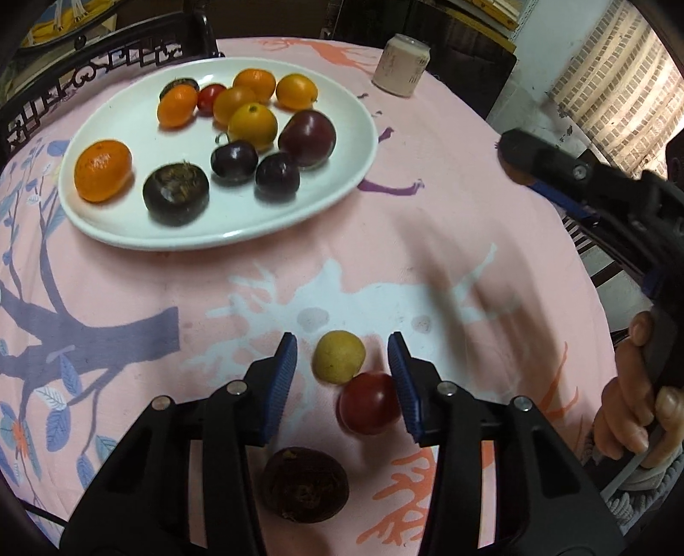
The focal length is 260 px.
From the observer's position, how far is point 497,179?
0.268 m

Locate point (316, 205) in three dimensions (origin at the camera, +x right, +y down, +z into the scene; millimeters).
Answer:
(-13, -33, 127)

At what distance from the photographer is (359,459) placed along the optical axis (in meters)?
0.108

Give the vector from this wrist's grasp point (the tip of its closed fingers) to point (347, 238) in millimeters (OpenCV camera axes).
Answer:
(4, -56, 37)

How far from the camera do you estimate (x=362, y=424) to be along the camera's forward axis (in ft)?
0.331

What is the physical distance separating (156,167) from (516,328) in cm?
30.3

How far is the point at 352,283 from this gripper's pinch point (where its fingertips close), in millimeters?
37

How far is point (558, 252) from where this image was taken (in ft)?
0.807

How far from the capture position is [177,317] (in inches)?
4.54

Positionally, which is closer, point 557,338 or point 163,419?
point 163,419

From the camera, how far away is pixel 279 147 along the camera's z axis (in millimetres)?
159

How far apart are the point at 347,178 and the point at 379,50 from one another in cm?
53.2

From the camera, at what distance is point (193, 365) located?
108 mm

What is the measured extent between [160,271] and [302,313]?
8.5 centimetres

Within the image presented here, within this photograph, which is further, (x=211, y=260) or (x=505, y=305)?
(x=505, y=305)

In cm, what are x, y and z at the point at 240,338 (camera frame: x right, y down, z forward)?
(-5.0, 3.3, 12.1)

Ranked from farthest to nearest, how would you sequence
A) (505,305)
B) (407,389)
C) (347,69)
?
(347,69), (505,305), (407,389)

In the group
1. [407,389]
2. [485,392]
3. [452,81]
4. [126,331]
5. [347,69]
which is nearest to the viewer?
[407,389]

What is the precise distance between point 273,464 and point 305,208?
4.72 inches

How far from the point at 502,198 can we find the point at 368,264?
0.204 metres

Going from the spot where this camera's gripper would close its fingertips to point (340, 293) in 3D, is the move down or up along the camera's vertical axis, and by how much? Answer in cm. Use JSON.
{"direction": "up", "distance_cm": 2.2}

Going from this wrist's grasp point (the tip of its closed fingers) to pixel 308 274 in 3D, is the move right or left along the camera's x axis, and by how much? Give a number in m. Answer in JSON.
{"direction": "left", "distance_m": 0.019}

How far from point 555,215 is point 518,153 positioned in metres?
0.320

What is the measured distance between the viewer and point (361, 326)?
5.65 inches

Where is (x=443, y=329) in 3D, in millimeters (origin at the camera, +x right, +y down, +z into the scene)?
(65, 37, 156)

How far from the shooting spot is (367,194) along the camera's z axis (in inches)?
7.58

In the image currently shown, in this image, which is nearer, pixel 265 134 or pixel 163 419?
pixel 163 419
